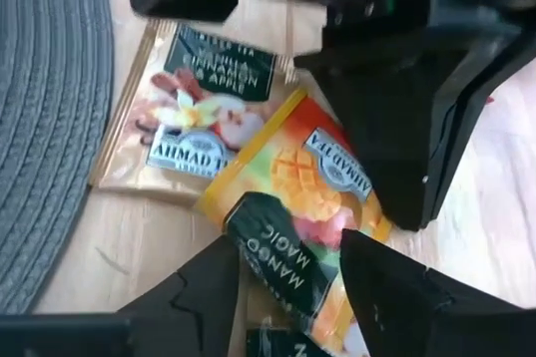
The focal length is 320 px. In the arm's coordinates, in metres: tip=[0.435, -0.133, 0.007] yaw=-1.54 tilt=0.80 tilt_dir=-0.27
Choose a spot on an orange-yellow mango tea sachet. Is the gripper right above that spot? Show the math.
Orange-yellow mango tea sachet: at (309, 189)
Where the gripper would land: (287, 238)
Gap right in the picture ≈ 0.006 m
Gap up in the picture ≈ 0.016 m
Picture right, in the arm's axes = (cos(yaw), sin(yaw)) = (cos(-1.54), sin(-1.54)) = (0.031, -1.000)
Picture up, in the arm's axes = (-sin(yaw), cos(yaw)) = (1.000, 0.031)
Move = gap right · picture right + gap up · picture up = 0.006 · (0.031, -1.000) + 0.016 · (1.000, 0.031) = (0.016, -0.006) m
New position = tip + move = (0.435, -0.133) + (0.016, -0.006) = (0.451, -0.139) m
Distance to move = √(0.016² + (-0.006)²) = 0.017 m
Lined up (within 0.02 m)? 0.017 < 0.02, so yes
